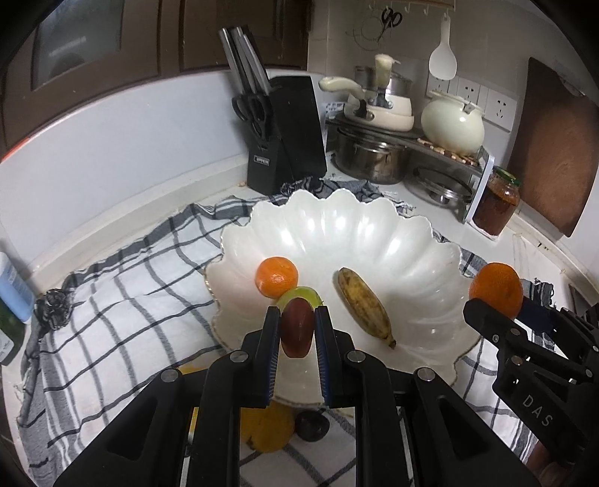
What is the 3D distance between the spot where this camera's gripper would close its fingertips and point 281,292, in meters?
0.11

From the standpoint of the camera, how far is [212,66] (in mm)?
337

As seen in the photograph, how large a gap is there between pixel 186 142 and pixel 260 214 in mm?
232

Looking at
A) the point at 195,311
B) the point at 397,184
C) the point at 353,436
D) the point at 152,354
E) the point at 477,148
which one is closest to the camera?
the point at 353,436

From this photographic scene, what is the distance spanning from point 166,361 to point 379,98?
23.01 inches

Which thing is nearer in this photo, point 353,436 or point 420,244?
point 353,436

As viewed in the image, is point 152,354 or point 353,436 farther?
point 152,354

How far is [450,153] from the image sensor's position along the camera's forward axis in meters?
0.37

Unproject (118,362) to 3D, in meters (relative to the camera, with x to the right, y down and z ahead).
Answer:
(-0.202, 0.122, 0.180)

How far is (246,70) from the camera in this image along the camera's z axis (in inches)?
10.71

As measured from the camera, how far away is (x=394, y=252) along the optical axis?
30.0 cm

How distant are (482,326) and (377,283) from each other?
0.584ft

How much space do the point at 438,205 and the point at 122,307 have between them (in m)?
0.64

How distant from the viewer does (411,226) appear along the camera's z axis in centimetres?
28.8

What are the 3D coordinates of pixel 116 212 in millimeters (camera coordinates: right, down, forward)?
(-316, -73, 307)

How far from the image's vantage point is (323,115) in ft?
1.56

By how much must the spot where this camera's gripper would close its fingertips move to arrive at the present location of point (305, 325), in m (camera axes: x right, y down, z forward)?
(0.004, 0.002, -0.016)

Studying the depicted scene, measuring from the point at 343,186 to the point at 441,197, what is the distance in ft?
0.88

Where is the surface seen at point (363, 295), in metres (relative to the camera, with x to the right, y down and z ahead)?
(0.069, 0.042, 0.230)

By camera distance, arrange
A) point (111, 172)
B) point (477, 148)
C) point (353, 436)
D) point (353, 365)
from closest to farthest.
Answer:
1. point (353, 365)
2. point (353, 436)
3. point (111, 172)
4. point (477, 148)

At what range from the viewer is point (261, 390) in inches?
2.49

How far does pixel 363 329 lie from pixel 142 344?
246 mm

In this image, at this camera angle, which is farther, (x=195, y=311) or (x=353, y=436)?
(x=195, y=311)

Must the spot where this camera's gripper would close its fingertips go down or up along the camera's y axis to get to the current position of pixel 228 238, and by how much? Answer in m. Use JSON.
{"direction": "up", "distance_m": 0.052}

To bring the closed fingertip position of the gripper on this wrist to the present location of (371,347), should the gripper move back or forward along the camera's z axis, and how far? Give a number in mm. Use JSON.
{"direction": "forward", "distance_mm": 81}

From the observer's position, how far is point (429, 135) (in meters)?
0.40

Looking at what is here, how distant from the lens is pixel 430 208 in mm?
454
